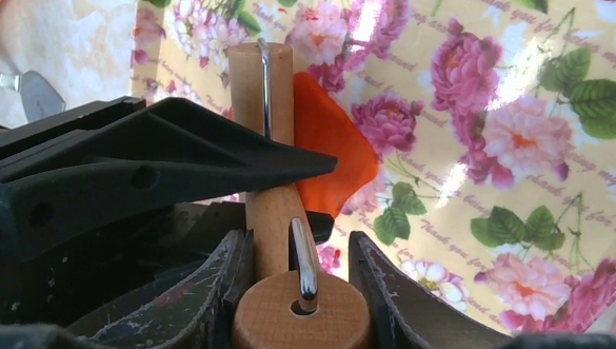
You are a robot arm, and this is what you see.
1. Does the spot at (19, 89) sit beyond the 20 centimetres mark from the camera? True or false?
true
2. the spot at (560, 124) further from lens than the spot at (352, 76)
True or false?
false
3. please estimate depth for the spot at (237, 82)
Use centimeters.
Estimated at 19.9 centimetres.
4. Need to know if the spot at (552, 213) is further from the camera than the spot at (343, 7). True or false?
false
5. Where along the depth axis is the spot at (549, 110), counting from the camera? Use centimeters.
Roughly 17.1 centimetres from the viewpoint.
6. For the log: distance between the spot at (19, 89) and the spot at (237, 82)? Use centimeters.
Looks like 38.6 centimetres.
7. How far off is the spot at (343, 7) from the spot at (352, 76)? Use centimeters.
My estimate is 3.2 centimetres.
